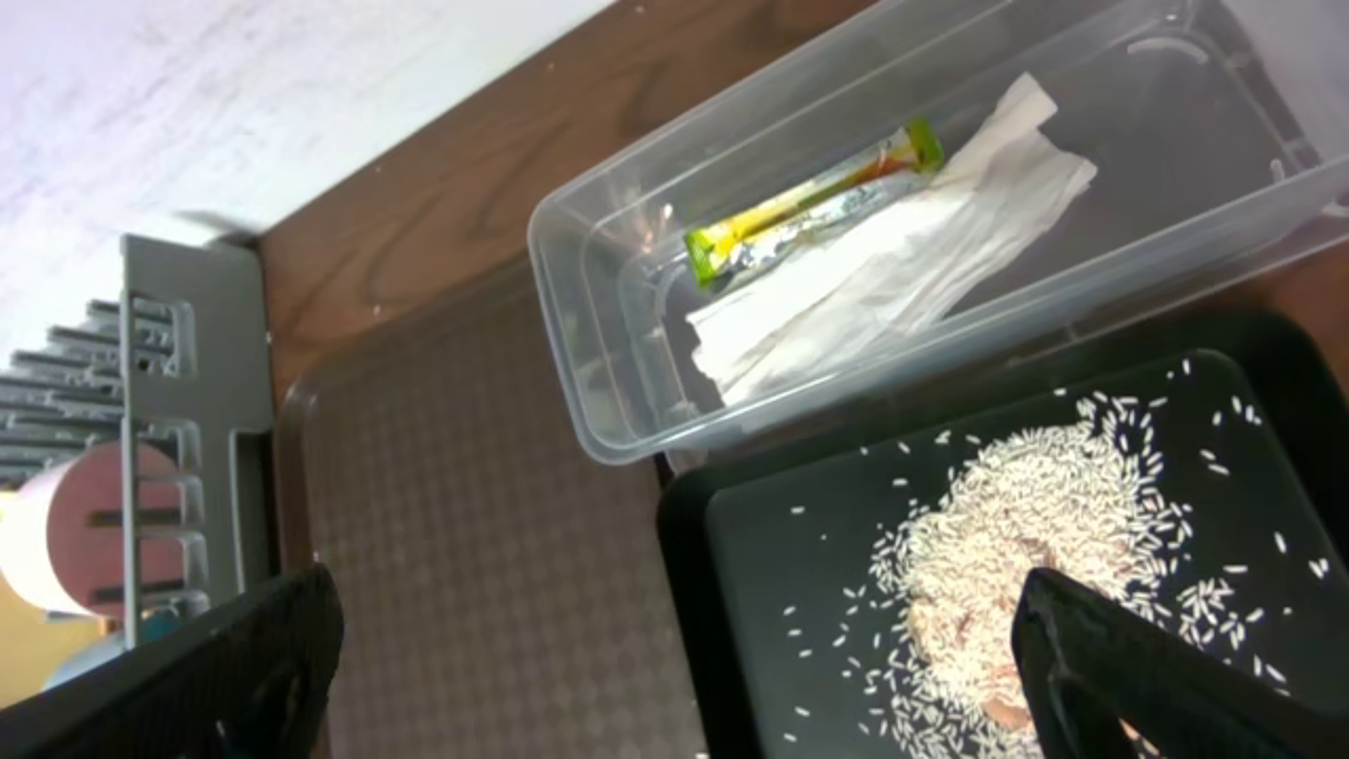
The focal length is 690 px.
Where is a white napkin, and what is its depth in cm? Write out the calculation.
Pixel: (858, 287)
Opposite edges: (719, 385), (1051, 146)
Span in pixels = √((1051 - 719)² + (385 - 146)²) = 409 px
True span ≈ 19.3 cm
Distance from the camera = focal length × true span / span in pixels = 690 × 19.3 / 409 = 32.6 cm
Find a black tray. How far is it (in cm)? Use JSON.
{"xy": [761, 559], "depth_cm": 35.2}
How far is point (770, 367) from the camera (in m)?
0.347
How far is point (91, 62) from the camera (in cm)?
40.1
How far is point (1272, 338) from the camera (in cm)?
27.0
